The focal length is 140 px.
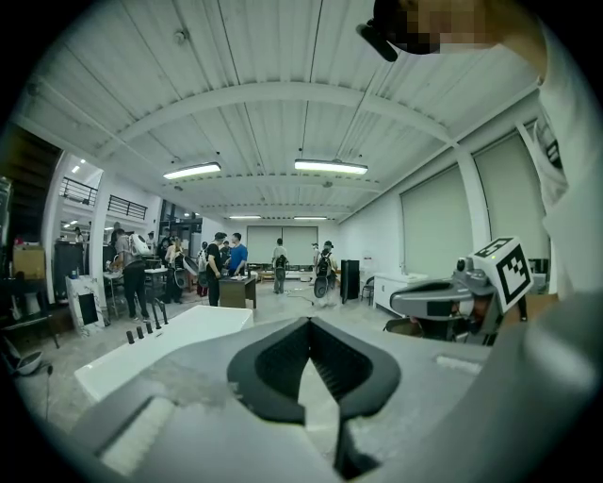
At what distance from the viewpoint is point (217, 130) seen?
1.451m

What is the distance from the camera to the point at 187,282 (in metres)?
2.699

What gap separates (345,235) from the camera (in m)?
5.120

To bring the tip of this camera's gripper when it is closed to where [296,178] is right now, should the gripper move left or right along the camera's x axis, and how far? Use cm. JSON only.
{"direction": "left", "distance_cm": 17.6}

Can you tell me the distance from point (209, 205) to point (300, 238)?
3415 millimetres

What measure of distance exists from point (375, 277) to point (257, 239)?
410.5 cm

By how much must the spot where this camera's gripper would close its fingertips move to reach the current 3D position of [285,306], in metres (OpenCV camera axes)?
(-0.449, 1.382, 2.952)

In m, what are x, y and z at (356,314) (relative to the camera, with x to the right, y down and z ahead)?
(1.008, 1.383, 2.489)

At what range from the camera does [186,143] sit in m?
1.528

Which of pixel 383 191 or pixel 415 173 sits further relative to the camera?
pixel 383 191

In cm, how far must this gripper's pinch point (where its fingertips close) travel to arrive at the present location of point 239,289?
241.9

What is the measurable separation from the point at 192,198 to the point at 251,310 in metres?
4.135

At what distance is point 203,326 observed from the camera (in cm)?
97.1

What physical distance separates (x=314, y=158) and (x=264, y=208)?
9.107 feet

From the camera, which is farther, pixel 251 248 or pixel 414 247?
pixel 251 248

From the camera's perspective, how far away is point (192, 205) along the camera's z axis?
3.900m

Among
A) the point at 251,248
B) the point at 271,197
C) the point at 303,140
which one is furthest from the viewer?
the point at 251,248

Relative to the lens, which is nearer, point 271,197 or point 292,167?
point 292,167

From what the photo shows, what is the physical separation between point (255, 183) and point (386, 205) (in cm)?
306.9

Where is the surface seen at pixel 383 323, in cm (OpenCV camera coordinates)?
(133.3, 134.2, 201.9)

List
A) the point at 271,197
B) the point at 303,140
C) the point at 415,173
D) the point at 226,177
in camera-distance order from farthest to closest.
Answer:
the point at 271,197, the point at 226,177, the point at 415,173, the point at 303,140

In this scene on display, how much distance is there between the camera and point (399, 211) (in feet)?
8.861

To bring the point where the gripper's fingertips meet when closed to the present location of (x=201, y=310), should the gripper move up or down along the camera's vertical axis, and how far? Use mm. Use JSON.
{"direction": "down", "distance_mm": 696}

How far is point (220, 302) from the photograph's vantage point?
6.871 feet

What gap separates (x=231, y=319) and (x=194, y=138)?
2.458 metres

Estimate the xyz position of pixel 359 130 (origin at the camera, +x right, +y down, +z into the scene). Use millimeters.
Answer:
(747, -1532, 1563)

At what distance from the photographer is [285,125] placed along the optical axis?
1.536m
